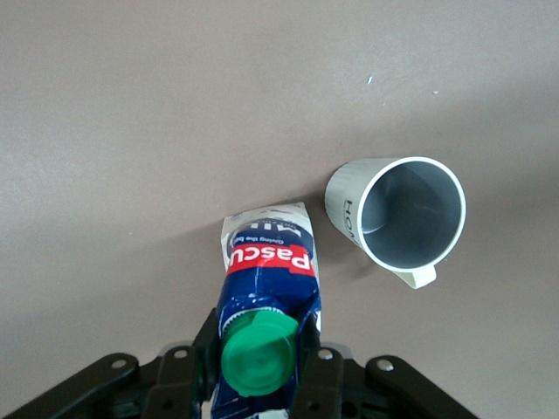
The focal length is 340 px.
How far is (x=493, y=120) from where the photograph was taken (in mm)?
334

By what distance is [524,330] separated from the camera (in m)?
0.383

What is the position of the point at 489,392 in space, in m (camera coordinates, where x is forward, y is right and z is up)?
(0.392, 0.242, -0.209)

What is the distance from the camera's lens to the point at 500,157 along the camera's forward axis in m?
0.342

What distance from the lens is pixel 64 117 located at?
282 mm

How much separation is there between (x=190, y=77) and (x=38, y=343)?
0.922ft

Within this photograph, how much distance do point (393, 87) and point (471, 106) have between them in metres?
0.083

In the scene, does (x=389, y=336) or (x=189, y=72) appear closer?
(x=189, y=72)

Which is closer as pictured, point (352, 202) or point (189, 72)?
point (352, 202)

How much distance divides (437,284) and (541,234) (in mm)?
128

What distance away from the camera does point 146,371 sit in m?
0.114

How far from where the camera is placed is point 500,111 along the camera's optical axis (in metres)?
0.333

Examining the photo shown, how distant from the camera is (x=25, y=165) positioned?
284 mm

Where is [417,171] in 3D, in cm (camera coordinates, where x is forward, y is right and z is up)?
(27.0, 10.8, 3.3)

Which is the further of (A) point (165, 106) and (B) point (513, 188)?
(B) point (513, 188)

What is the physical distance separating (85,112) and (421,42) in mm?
306

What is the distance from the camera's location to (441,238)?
0.261m
